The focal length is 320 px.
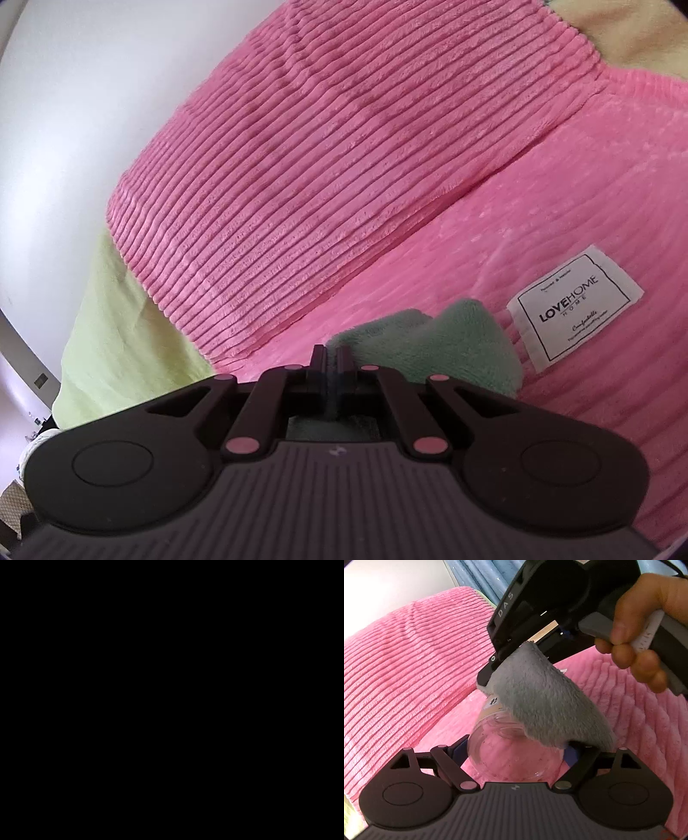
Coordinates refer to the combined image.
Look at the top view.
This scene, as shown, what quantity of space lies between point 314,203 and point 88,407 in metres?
1.31

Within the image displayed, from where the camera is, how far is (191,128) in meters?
0.44

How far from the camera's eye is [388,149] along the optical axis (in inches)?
15.48

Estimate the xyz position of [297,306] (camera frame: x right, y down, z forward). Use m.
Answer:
(-0.064, 0.052, 0.507)

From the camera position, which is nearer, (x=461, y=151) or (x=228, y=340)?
(x=461, y=151)

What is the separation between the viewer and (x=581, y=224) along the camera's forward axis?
0.20 meters

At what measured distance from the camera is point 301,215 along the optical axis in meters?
0.44

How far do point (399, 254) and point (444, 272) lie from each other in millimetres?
116

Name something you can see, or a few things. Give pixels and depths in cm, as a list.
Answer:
- white label (577,308): 15.6 cm

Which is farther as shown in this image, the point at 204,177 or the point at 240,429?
the point at 204,177

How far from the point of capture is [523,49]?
315mm

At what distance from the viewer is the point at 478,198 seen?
1.186 ft

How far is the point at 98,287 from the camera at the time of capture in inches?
24.52

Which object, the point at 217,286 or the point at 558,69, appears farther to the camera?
the point at 217,286

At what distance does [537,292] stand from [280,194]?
35.4cm

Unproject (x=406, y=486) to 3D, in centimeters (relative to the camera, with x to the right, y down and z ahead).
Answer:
(1.2, 3.6, 4.5)

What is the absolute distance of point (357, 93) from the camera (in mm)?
383

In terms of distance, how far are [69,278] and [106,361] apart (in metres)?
0.57
